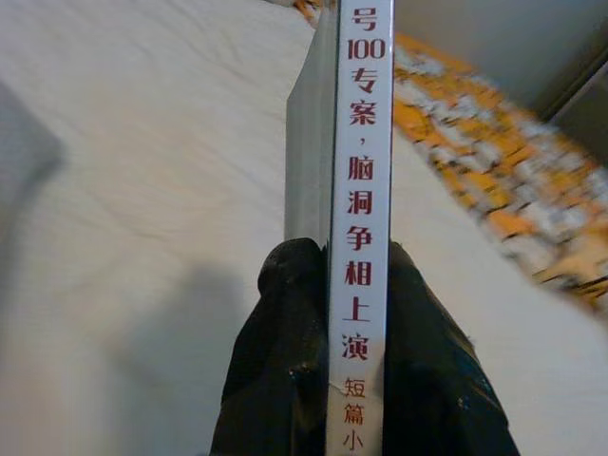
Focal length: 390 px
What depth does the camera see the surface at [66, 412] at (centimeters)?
approx. 20.2 centimeters
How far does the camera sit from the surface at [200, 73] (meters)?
approx. 0.536 meters
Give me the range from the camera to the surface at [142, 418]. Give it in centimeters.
approx. 21.7 centimeters
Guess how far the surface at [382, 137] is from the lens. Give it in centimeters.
approx. 7.0 centimeters
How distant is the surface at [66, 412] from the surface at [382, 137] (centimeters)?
approx. 22.2 centimeters
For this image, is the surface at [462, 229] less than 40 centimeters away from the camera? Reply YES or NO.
NO
